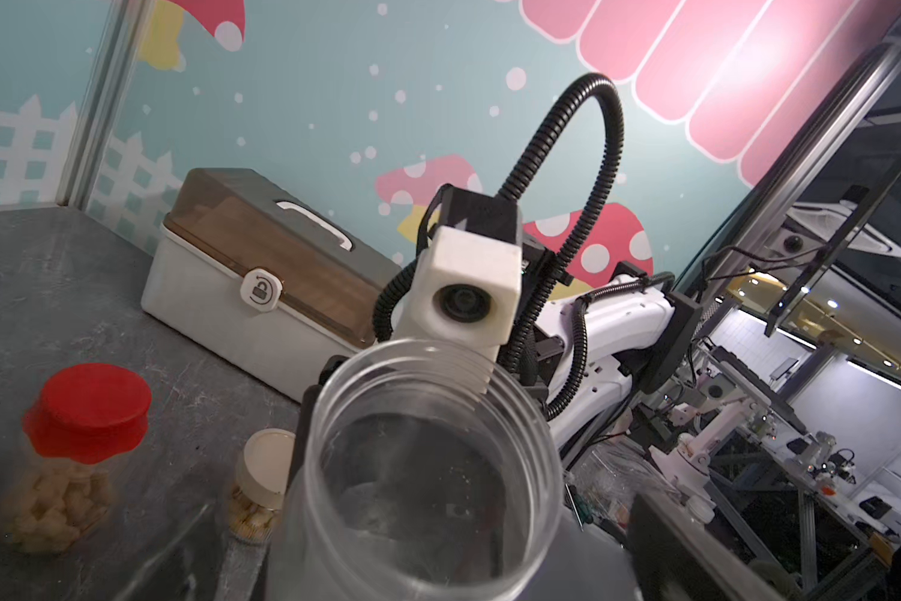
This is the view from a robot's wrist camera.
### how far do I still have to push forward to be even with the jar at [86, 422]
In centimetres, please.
14.2 cm

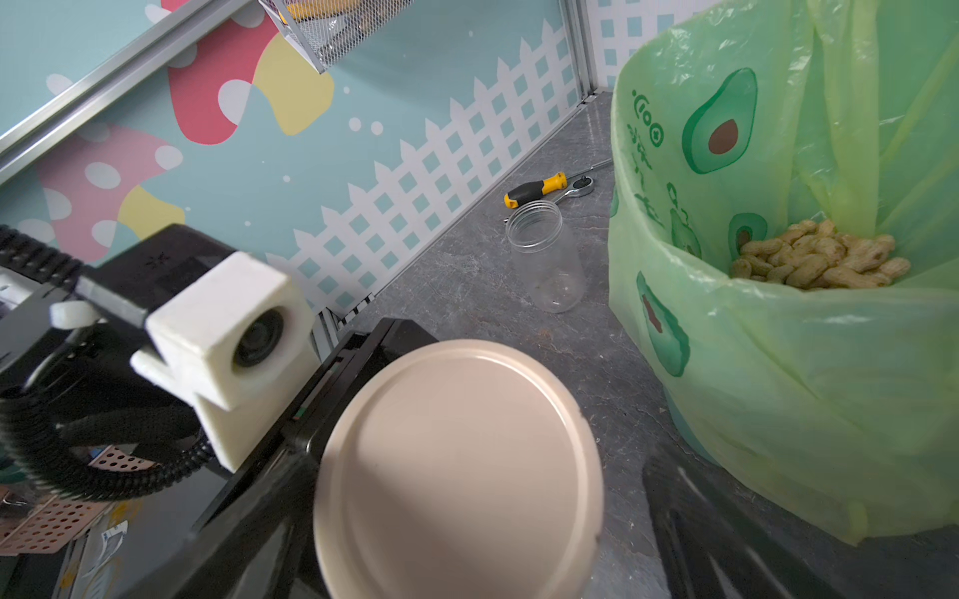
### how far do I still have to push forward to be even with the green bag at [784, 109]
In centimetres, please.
18.4 cm

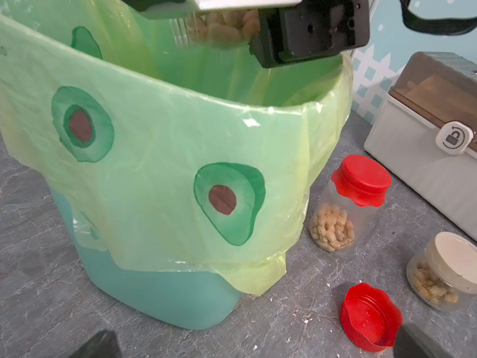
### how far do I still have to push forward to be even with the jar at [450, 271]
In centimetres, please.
20.8 cm

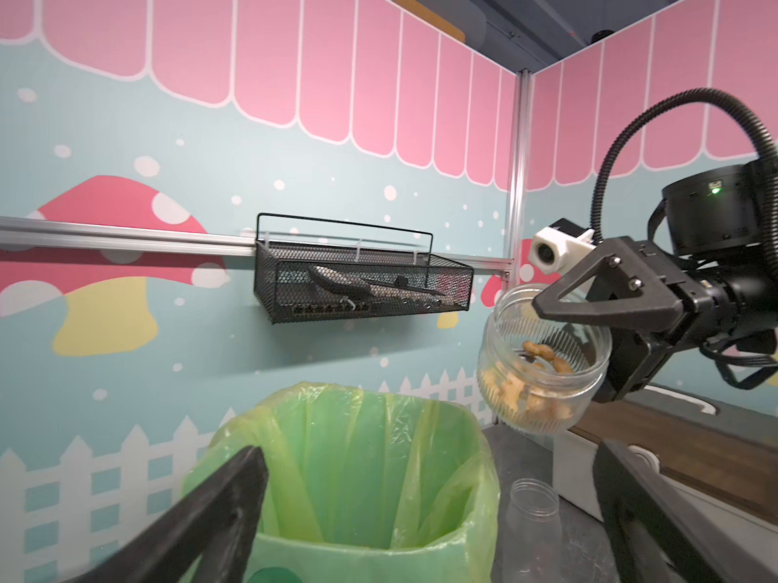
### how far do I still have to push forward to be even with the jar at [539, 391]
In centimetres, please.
8.0 cm

